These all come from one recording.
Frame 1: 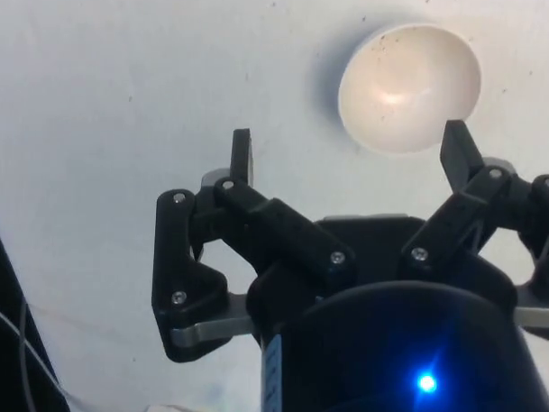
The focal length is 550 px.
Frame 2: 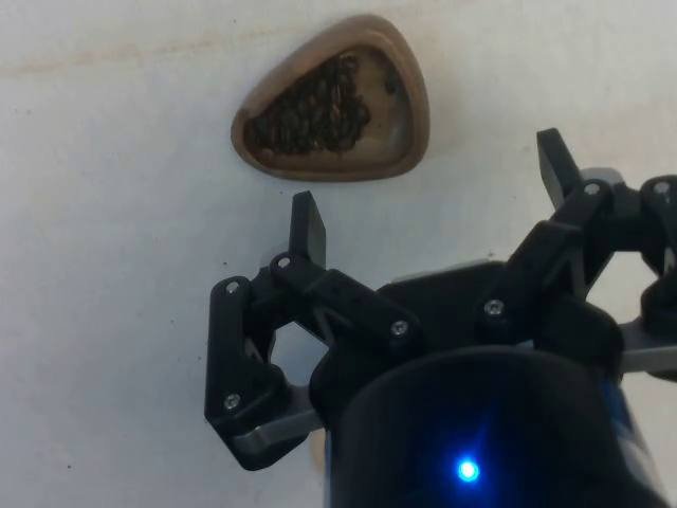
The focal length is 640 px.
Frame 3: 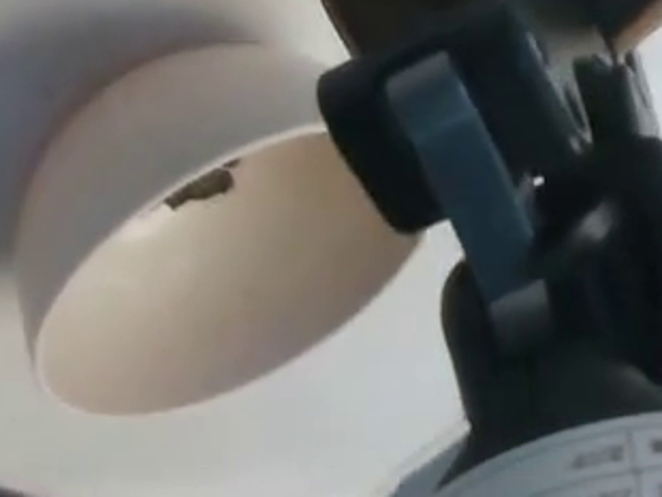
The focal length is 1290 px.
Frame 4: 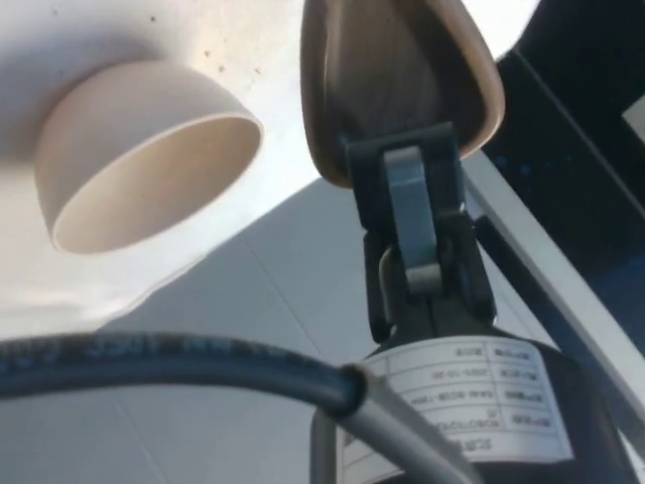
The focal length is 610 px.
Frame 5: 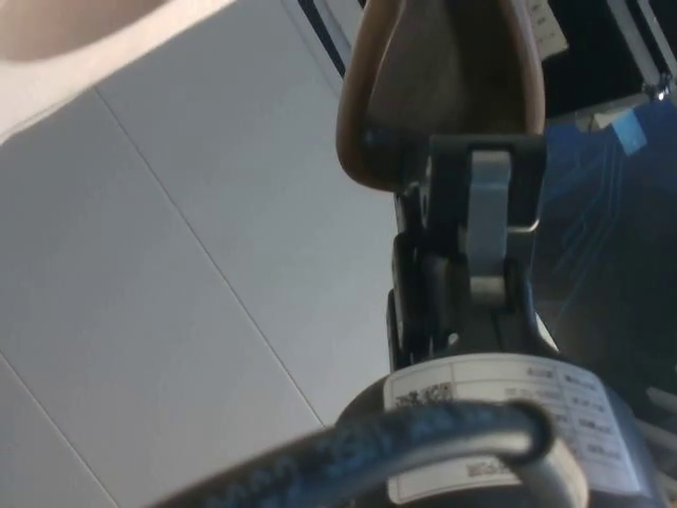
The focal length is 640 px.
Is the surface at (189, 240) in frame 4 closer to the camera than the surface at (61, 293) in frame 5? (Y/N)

Y.

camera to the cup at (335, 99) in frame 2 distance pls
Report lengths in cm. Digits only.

31.4

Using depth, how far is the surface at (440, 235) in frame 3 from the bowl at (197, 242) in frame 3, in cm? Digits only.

15.1

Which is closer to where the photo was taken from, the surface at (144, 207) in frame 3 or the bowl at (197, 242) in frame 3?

surface at (144, 207) in frame 3

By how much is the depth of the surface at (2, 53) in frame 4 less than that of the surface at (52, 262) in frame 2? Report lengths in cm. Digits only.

12.4

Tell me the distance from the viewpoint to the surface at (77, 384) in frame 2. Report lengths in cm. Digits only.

42.8

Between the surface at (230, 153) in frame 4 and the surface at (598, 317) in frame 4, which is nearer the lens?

surface at (230, 153) in frame 4

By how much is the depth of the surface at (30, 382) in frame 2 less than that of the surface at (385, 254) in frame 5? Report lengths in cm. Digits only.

77.7

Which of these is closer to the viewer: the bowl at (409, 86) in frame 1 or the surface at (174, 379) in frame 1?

bowl at (409, 86) in frame 1

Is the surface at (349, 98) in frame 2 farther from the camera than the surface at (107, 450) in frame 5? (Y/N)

N.

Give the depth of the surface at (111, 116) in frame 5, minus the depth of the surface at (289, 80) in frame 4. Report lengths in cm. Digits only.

63.4

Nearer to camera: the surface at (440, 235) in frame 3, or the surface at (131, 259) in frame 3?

surface at (131, 259) in frame 3

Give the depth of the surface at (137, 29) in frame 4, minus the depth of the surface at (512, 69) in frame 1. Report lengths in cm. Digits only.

-21.1

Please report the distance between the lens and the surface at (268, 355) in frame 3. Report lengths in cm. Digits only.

39.4

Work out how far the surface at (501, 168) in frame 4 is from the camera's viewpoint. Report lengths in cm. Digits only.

175.8

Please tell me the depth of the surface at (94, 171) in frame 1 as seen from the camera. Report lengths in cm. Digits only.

58.5

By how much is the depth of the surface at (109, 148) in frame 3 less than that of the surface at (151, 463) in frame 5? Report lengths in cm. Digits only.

79.8

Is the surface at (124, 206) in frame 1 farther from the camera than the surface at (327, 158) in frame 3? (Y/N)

Y.

